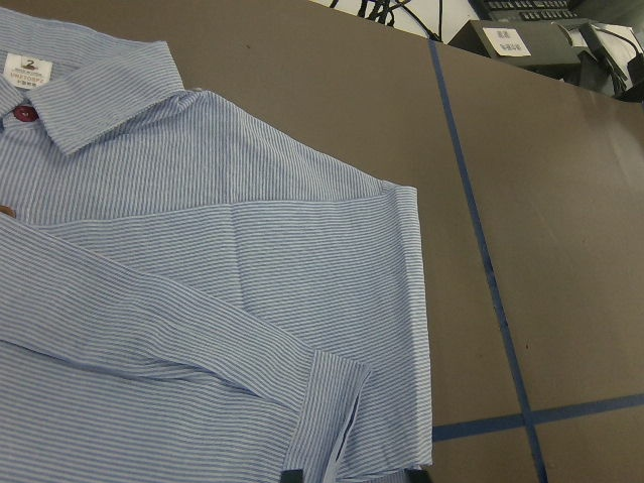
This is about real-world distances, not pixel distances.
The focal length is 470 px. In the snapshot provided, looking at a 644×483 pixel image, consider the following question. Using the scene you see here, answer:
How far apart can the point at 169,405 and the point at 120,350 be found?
0.134 ft

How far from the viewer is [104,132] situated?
29.9cm

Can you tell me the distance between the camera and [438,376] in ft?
1.163

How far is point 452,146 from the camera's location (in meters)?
0.470

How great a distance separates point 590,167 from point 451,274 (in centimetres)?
30.2

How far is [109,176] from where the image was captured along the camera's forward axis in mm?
299

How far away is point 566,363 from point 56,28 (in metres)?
0.489

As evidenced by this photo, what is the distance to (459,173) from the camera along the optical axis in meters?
0.458

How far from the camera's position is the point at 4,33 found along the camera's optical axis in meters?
0.307

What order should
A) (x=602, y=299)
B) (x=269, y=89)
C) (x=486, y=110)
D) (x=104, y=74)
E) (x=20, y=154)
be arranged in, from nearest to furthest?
(x=20, y=154) → (x=104, y=74) → (x=269, y=89) → (x=602, y=299) → (x=486, y=110)

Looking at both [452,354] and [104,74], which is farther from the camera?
[452,354]

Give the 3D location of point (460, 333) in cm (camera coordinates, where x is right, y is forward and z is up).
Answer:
(11.2, 38.0, -7.4)

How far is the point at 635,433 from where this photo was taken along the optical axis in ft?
1.394

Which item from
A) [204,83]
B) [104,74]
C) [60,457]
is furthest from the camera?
[204,83]

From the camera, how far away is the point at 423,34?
2.318 feet

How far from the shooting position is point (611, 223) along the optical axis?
0.545m

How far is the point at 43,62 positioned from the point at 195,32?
11.8cm

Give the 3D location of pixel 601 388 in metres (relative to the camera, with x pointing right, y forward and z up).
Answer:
(0.257, 0.428, -0.135)

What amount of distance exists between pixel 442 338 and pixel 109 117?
290 mm

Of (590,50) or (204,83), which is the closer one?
(204,83)

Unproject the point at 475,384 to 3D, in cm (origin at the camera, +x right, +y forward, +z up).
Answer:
(12.0, 36.6, -11.2)

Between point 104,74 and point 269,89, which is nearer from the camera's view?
point 104,74

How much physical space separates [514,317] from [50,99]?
1.292ft
